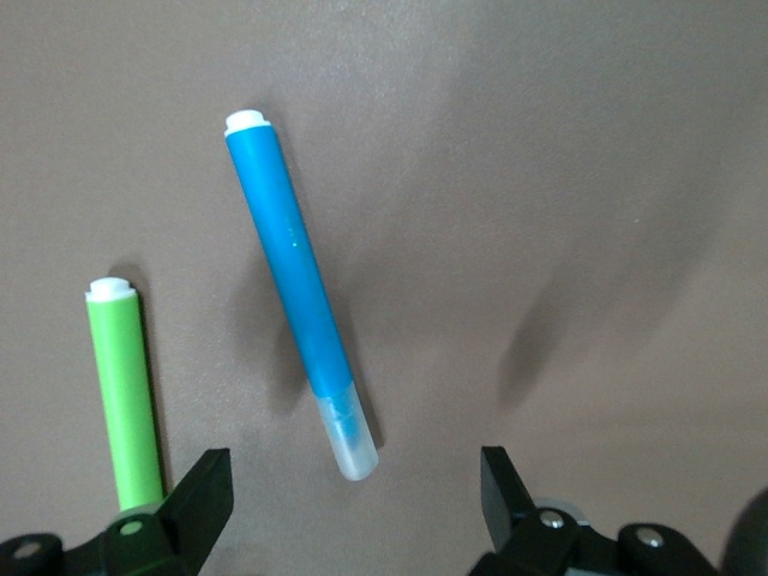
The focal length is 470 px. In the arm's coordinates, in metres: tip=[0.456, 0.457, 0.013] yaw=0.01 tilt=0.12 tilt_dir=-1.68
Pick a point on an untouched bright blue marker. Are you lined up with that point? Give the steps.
Untouched bright blue marker: pixel (293, 259)
Going straight down, the gripper lands at: (356, 455)
Offset right in the image ≈ -0.018 m
Offset up in the image ≈ 0.071 m
Image right, in the arm's axes = (cos(yaw), sin(yaw)) = (cos(0.01), sin(0.01)) = (1.000, 0.010)
Image up, in the arm's axes = (-sin(yaw), cos(yaw)) = (-0.010, 1.000)
Move = offset right · image right + offset up · image up = -0.018 · (1.000, 0.010) + 0.071 · (-0.010, 1.000) = (-0.019, 0.071) m
New position = tip + move = (0.456, 0.457) + (-0.019, 0.071) = (0.437, 0.528) m
Length of the move = √((-0.019)² + 0.071²) = 0.073 m
Lined up (within 0.02 m)? 0.073 ≥ 0.02, so no
